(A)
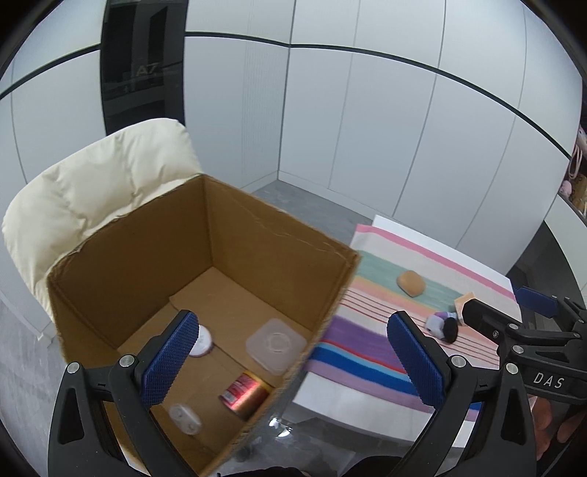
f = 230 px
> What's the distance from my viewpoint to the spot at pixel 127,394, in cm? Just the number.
4.5
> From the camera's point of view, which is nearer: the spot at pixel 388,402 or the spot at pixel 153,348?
spot at pixel 153,348
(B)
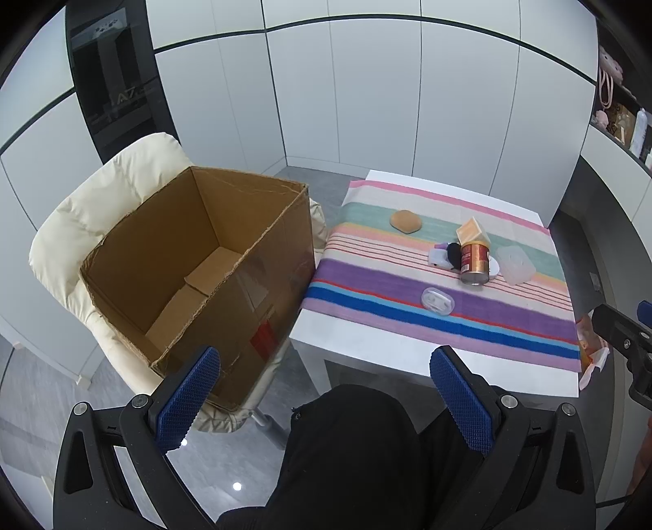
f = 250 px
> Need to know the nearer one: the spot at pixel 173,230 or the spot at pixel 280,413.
spot at pixel 173,230
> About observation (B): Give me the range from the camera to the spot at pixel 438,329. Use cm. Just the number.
35.5
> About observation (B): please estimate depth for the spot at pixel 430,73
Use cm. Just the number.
81.5
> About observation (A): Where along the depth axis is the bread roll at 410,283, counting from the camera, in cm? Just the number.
42.5
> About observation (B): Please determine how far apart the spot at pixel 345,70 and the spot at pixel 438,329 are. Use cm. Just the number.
133.3
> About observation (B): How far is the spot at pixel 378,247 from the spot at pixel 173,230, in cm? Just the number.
40.6
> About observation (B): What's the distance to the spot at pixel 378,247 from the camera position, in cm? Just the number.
47.5
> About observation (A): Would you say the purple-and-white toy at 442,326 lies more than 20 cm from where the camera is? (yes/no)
Yes.
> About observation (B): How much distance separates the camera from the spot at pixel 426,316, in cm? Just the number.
37.2
